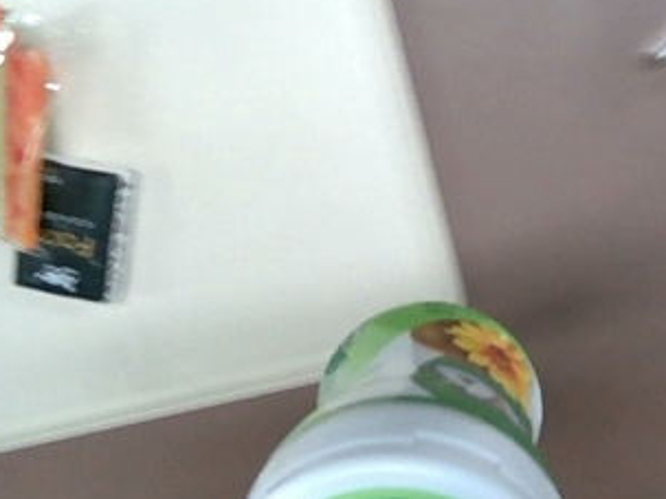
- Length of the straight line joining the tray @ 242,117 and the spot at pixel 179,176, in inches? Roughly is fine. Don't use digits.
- Two inches
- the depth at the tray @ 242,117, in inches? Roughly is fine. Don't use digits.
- Nineteen inches
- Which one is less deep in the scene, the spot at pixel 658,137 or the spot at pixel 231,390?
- The spot at pixel 658,137
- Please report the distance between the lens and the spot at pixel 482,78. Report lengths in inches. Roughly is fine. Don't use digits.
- Eighteen inches
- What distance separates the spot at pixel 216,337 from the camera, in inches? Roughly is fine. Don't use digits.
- Twenty inches
